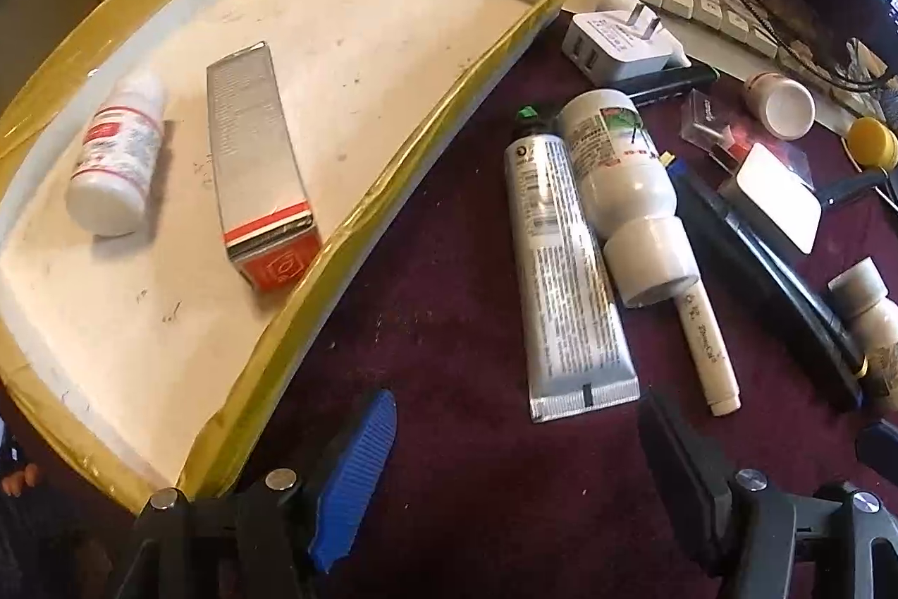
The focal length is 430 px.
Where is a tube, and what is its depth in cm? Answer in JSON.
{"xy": [579, 365], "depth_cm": 13.6}
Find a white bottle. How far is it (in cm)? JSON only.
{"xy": [877, 310], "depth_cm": 15.8}
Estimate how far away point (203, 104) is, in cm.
14.5
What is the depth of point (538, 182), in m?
0.15
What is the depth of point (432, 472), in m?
0.12
